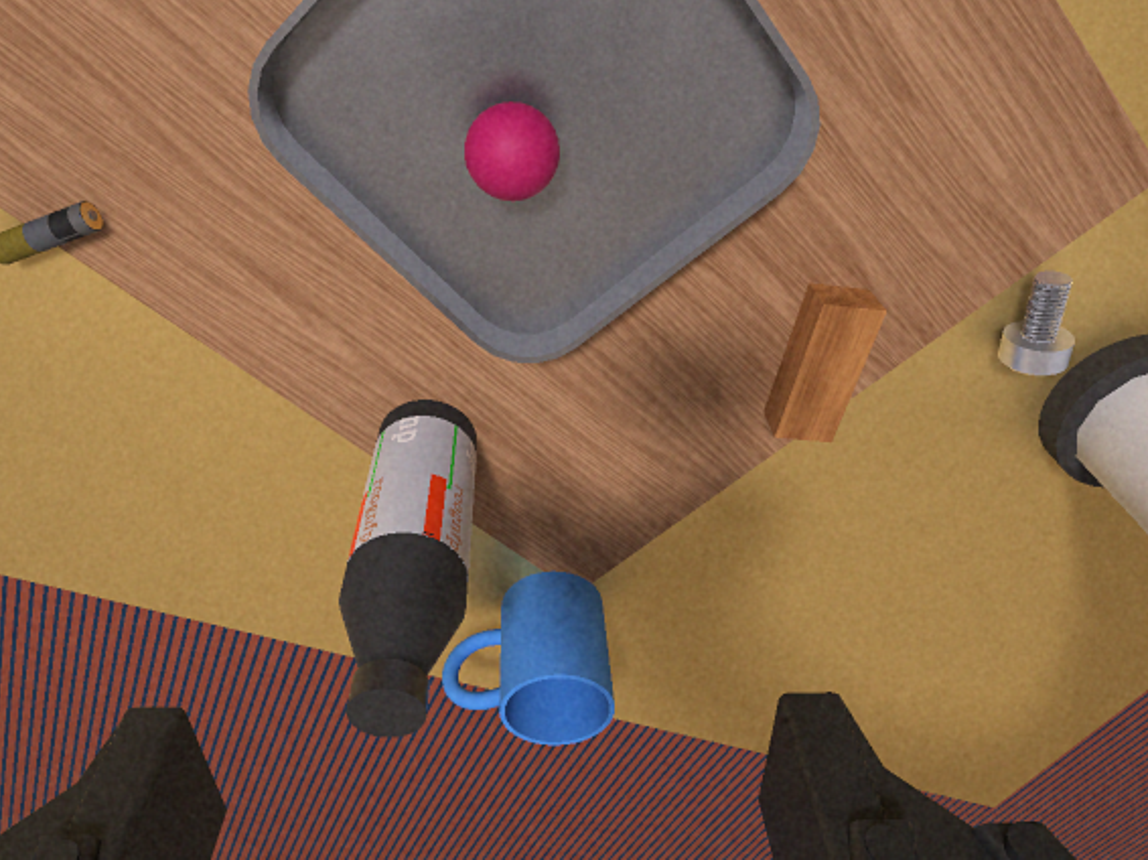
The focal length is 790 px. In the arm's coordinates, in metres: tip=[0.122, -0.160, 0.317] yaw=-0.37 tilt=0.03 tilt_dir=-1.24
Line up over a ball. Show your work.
Ball: at (512, 151)
Going straight down, the gripper lands at: (504, 176)
Error right in the image ≈ 0.003 m
Error up in the image ≈ 0.011 m
Image right, in the arm's axes = (cos(yaw), sin(yaw)) = (cos(-0.37), sin(-0.37)) = (0.932, -0.362)
Image up, in the arm's axes = (-sin(yaw), cos(yaw)) = (0.362, 0.932)
Move = error right · image right + error up · image up = 0.003 · (0.932, -0.362) + 0.011 · (0.362, 0.932) = (0.007, 0.009) m
Goal = tip + move = (0.122, -0.160) + (0.007, 0.009) = (0.129, -0.151) m
Length of the move = √(0.007² + 0.009²) = 0.011 m
Lined up already (within 0.02 m)? 0.011 < 0.02, so yes
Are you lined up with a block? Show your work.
Block: at (822, 362)
Going straight down, the gripper lands at: (504, 176)
Error right in the image ≈ 0.149 m
Error up in the image ≈ -0.106 m
Image right, in the arm's axes = (cos(yaw), sin(yaw)) = (cos(-0.37), sin(-0.37)) = (0.932, -0.362)
Image up, in the arm's axes = (-sin(yaw), cos(yaw)) = (0.362, 0.932)
Move = error right · image right + error up · image up = 0.149 · (0.932, -0.362) + (-0.106) · (0.362, 0.932) = (0.100, -0.153) m
Goal = tip + move = (0.122, -0.160) + (0.100, -0.153) = (0.222, -0.313) m
Length of the move = √(0.100² + (-0.153)²) = 0.183 m
Lined up (within 0.02 m)? 0.183 ≥ 0.02, so no
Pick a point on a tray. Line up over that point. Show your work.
Tray: at (564, 43)
Going straight down, the gripper lands at: (504, 176)
Error right in the image ≈ 0.026 m
Error up in the image ≈ 0.042 m
Image right, in the arm's axes = (cos(yaw), sin(yaw)) = (cos(-0.37), sin(-0.37)) = (0.932, -0.362)
Image up, in the arm's axes = (-sin(yaw), cos(yaw)) = (0.362, 0.932)
Move = error right · image right + error up · image up = 0.026 · (0.932, -0.362) + 0.042 · (0.362, 0.932) = (0.039, 0.030) m
Goal = tip + move = (0.122, -0.160) + (0.039, 0.030) = (0.161, -0.130) m
Length of the move = √(0.039² + 0.030²) = 0.049 m
Lined up already (within 0.02 m)? 0.049 ≥ 0.02, so no
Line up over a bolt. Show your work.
Bolt: at (1041, 329)
Going straight down, the gripper lands at: (504, 176)
Error right in the image ≈ 0.254 m
Error up in the image ≈ -0.093 m
Image right, in the arm's axes = (cos(yaw), sin(yaw)) = (cos(-0.37), sin(-0.37)) = (0.932, -0.362)
Image up, in the arm's axes = (-sin(yaw), cos(yaw)) = (0.362, 0.932)
Move = error right · image right + error up · image up = 0.254 · (0.932, -0.362) + (-0.093) · (0.362, 0.932) = (0.203, -0.179) m
Goal = tip + move = (0.122, -0.160) + (0.203, -0.179) = (0.325, -0.339) m
Length of the move = √(0.203² + (-0.179)²) = 0.271 m
Lined up already (within 0.02 m)? 0.271 ≥ 0.02, so no
